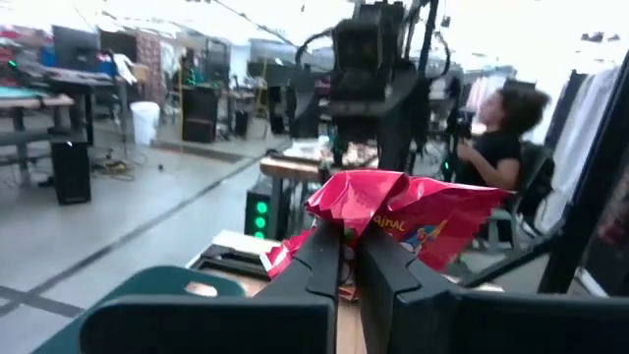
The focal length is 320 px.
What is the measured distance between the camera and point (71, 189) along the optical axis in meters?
2.82

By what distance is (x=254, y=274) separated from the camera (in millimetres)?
722

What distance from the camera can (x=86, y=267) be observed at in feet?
6.65

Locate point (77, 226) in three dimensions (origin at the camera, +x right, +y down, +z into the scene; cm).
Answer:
(-190.2, 37.4, 250.1)

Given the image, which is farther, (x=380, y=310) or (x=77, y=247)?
(x=77, y=247)

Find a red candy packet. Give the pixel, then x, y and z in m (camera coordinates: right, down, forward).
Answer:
[403,212], at (0.028, 0.011, 0.103)

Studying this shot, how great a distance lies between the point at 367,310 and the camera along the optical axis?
7.8 centimetres

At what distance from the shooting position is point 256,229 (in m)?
2.26

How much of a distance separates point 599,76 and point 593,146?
332.9 centimetres

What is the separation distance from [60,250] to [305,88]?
2.64 metres

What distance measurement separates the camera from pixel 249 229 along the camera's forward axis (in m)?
2.29

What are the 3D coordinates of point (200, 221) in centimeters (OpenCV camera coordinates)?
(-104.4, 37.8, 284.6)

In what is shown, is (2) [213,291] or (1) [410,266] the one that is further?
(2) [213,291]

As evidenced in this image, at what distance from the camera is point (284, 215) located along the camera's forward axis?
7.386 feet

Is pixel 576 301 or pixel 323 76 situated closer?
pixel 576 301

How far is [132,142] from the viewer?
4803mm

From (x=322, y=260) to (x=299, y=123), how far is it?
199 millimetres

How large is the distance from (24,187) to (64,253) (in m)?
1.49

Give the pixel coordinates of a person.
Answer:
(501, 128)
